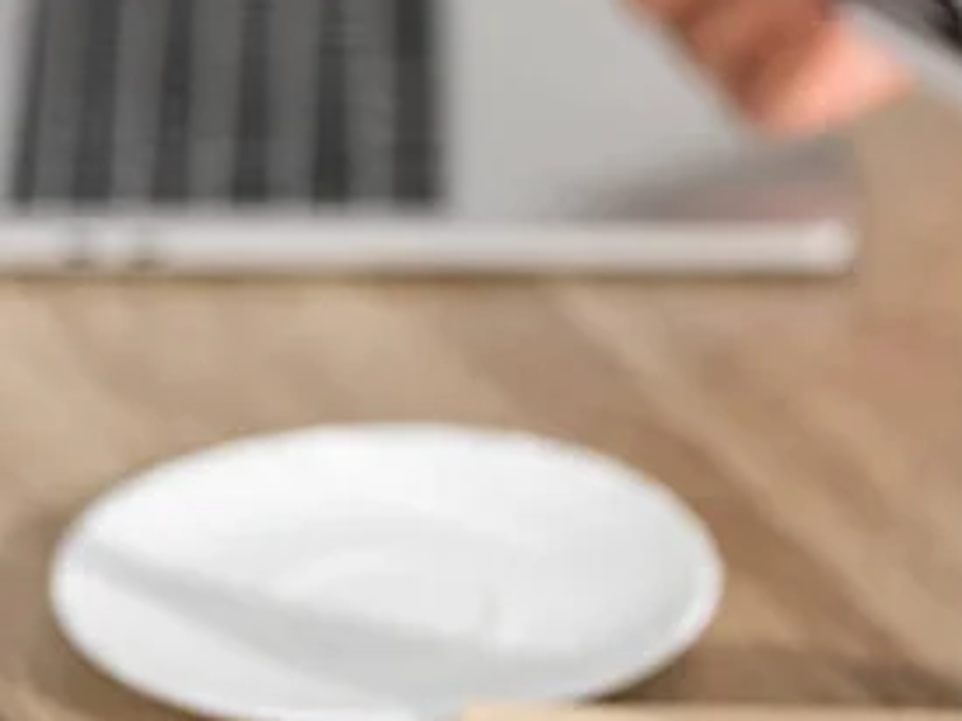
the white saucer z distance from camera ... 1.091 meters.
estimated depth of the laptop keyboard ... 1.291 meters.
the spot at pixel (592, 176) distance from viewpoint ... 1.241 meters.
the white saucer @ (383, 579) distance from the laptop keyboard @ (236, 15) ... 0.248 meters.
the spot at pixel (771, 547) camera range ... 1.117 meters.
